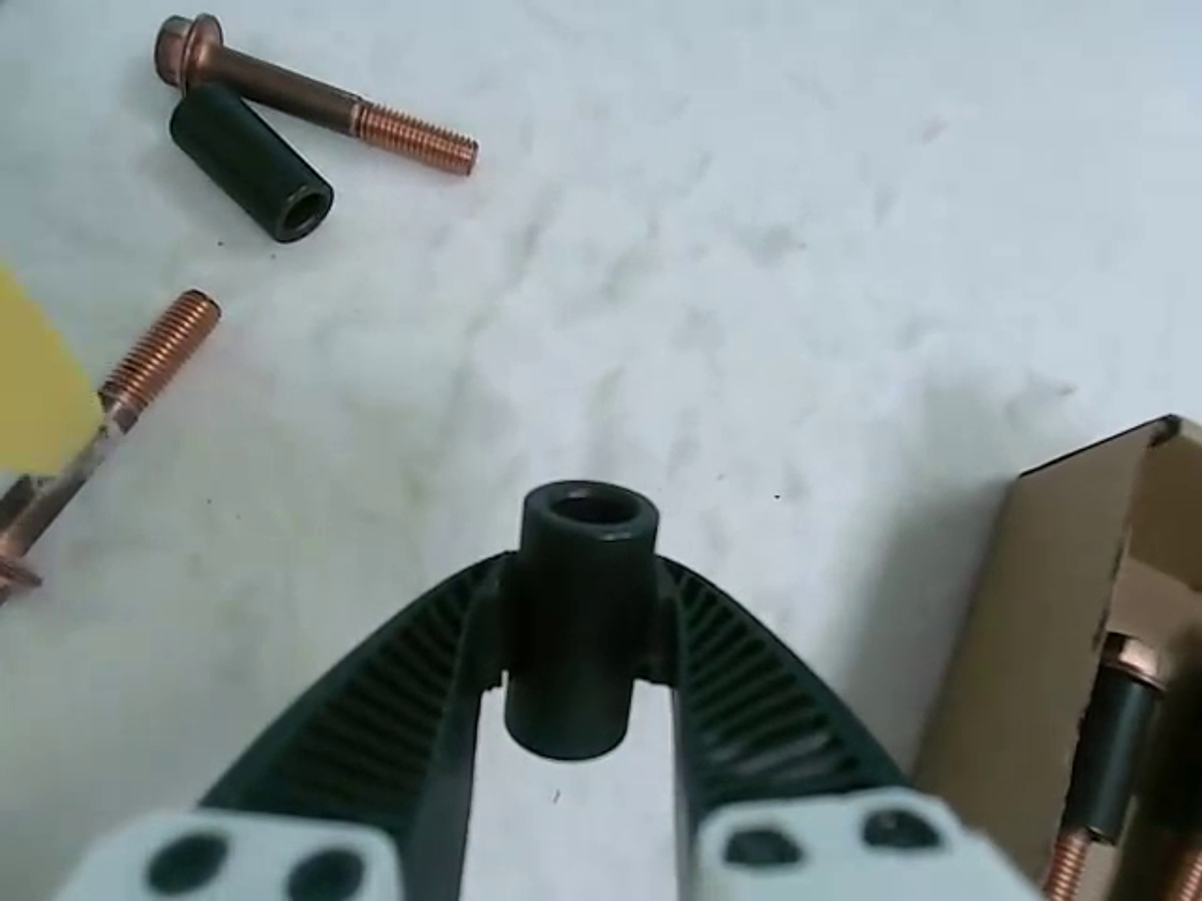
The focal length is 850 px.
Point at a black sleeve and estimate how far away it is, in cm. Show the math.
Location: (585, 609)
Edges: (575, 761), (585, 482)
Size in the image = √((585 − 575)² + (761 − 482)²) = 279 px
Real size ≈ 4.2 cm
Depth = focal length × real size ÷ size in the image = 850 × 4.2 ÷ 279 = 12.8 cm
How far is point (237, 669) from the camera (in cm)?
17.2
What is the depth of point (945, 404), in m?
0.221
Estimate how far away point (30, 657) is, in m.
0.166
